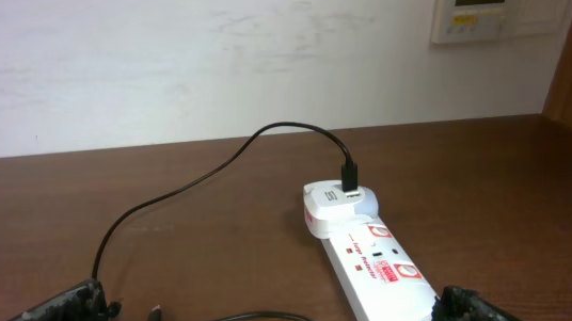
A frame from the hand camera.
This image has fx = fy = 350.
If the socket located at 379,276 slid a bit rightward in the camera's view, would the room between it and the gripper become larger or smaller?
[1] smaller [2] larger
2
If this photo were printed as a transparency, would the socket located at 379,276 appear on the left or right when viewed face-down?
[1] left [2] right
1
